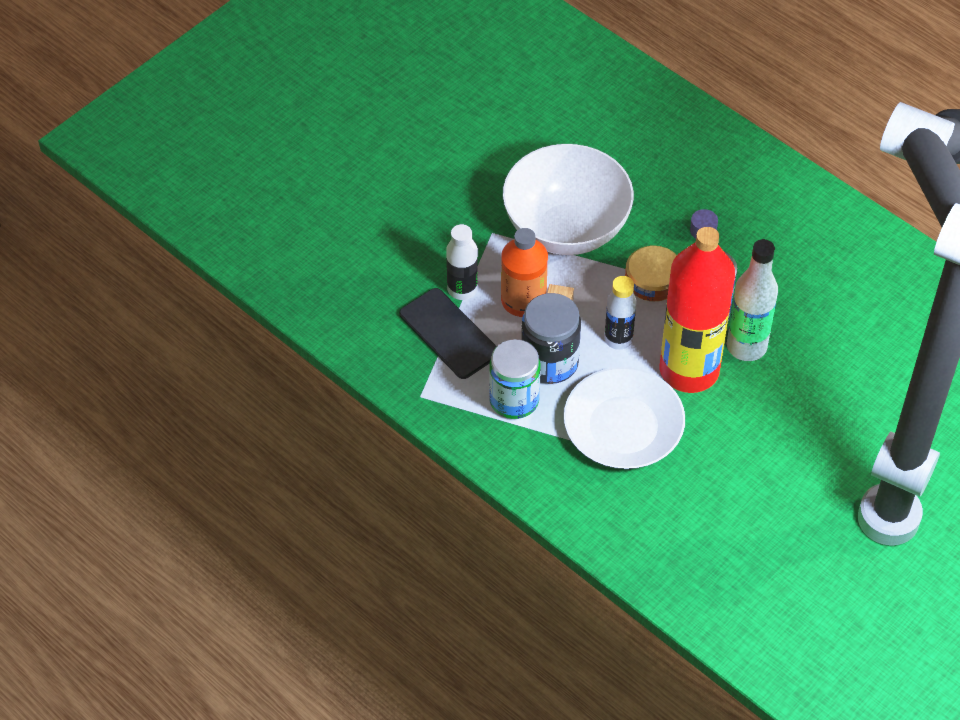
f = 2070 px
How much distance separates the camera from the bowl at [568, 197]? I need it in cm. Tell me briefly.

The depth of the bowl at [568, 197] is 320 cm.

Estimate the real-world distance between the bowl at [568, 197] and the jar at [514, 379]. I need it in cm. Tell me briefly.

From the bowl at [568, 197] to the jar at [514, 379] it is 43 cm.

depth from camera for point [511, 251]
I need it in cm. Tell me briefly.

The camera sees point [511, 251] at a depth of 299 cm.

Please tell me the depth of the bottle at [697, 314] as seen from the camera. I need it in cm. Tell me briefly.

From the viewpoint of this photo, the bottle at [697, 314] is 284 cm away.

Could you work out the distance between point [539, 306] and the bottle at [697, 314]? I need it in cm. Tell me briefly.

The bottle at [697, 314] lies at a distance from point [539, 306] of about 24 cm.

